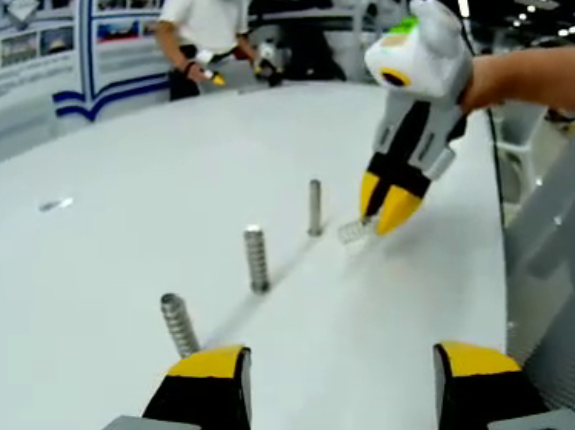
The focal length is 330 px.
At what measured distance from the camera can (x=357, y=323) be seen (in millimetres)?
231

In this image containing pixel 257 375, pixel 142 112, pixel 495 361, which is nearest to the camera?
pixel 495 361

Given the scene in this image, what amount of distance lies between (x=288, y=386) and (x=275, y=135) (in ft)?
1.88

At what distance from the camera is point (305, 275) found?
11.20 inches

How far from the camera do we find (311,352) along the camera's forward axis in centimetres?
21.1

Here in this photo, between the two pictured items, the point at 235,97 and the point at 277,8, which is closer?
the point at 235,97

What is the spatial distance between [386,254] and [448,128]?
0.13 metres

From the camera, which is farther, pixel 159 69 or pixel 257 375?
pixel 159 69

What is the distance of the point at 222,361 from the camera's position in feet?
0.32

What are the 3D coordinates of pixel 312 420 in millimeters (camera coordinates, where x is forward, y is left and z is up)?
(164, -10, -120)

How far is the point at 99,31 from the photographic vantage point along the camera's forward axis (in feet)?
5.70

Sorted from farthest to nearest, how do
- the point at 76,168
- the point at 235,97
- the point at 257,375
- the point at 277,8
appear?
the point at 277,8
the point at 235,97
the point at 76,168
the point at 257,375

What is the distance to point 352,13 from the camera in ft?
6.27

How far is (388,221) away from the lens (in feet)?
0.89

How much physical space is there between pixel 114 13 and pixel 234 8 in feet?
3.63

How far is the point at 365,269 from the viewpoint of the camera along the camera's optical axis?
285mm

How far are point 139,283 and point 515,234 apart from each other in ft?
1.27

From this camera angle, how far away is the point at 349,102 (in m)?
1.09

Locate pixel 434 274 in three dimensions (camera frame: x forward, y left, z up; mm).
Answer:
(271, -131, -55)

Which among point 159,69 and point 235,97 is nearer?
point 235,97

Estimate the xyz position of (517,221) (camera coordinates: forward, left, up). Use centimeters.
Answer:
(30.0, -25.4, -1.1)

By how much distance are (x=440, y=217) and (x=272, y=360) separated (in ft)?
0.86

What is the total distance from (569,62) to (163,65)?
267.4 centimetres
